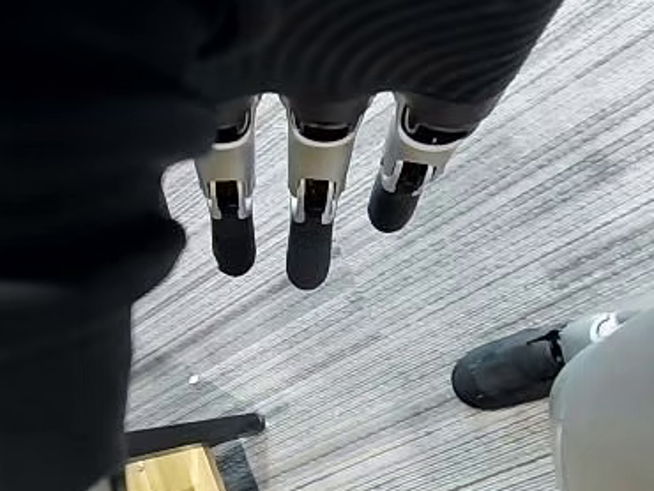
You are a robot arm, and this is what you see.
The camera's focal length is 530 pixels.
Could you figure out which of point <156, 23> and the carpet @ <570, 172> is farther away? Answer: The carpet @ <570, 172>
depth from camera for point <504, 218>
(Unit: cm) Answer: 57 centimetres
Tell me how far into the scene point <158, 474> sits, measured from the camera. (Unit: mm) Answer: 547 millimetres
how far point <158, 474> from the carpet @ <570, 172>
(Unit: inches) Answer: 21 inches
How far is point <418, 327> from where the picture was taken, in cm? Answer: 58 centimetres
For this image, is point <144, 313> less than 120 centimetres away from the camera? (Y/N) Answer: Y
